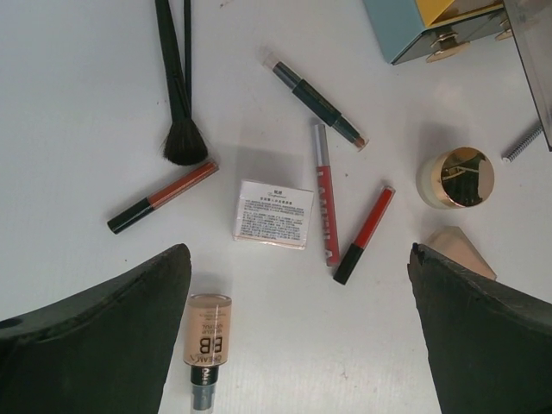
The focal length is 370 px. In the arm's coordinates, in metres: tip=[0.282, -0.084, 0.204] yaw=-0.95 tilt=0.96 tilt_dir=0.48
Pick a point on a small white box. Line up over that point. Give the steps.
Small white box: pixel (274, 207)
Spot straight below the gripper: (265, 244)
Error right in the image ≈ 0.007 m
Error up in the image ≈ 0.028 m
Image right, in the arm's axes = (cos(yaw), sin(yaw)) = (cos(-0.95), sin(-0.95)) = (0.582, -0.813)
Image up, in the arm's axes = (-sin(yaw), cos(yaw)) = (0.813, 0.582)
Move = error right × image right + error up × image up = 0.007 × (0.582, -0.813) + 0.028 × (0.813, 0.582) = (0.027, 0.011) m
New position = tip + move = (0.282, -0.084) + (0.027, 0.011) = (0.309, -0.073) m
Length of the move = √(0.027² + 0.011²) = 0.029 m
Lined up to begin with (within 0.02 m)? 0.029 ≥ 0.02, so no
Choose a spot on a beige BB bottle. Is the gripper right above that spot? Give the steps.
Beige BB bottle: pixel (208, 306)
Spot straight below the gripper: (265, 244)
Error right in the image ≈ -0.045 m
Error up in the image ≈ -0.051 m
Image right, in the arm's axes = (cos(yaw), sin(yaw)) = (cos(-0.95), sin(-0.95)) = (0.582, -0.813)
Image up, in the arm's axes = (-sin(yaw), cos(yaw)) = (0.813, 0.582)
Move = error right × image right + error up × image up = -0.045 × (0.582, -0.813) + (-0.051) × (0.813, 0.582) = (-0.068, 0.007) m
New position = tip + move = (0.282, -0.084) + (-0.068, 0.007) = (0.214, -0.077) m
Length of the move = √((-0.068)² + 0.007²) = 0.068 m
Lined up (within 0.02 m)? 0.068 ≥ 0.02, so no
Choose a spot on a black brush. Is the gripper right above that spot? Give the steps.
Black brush: pixel (185, 148)
Spot straight below the gripper: (265, 244)
Error right in the image ≈ -0.066 m
Error up in the image ≈ 0.080 m
Image right, in the arm's axes = (cos(yaw), sin(yaw)) = (cos(-0.95), sin(-0.95)) = (0.582, -0.813)
Image up, in the arm's axes = (-sin(yaw), cos(yaw)) = (0.813, 0.582)
Move = error right × image right + error up × image up = -0.066 × (0.582, -0.813) + 0.080 × (0.813, 0.582) = (0.027, 0.100) m
New position = tip + move = (0.282, -0.084) + (0.027, 0.100) = (0.309, 0.016) m
Length of the move = √(0.027² + 0.100²) = 0.104 m
Lined up (within 0.02 m)? 0.104 ≥ 0.02, so no
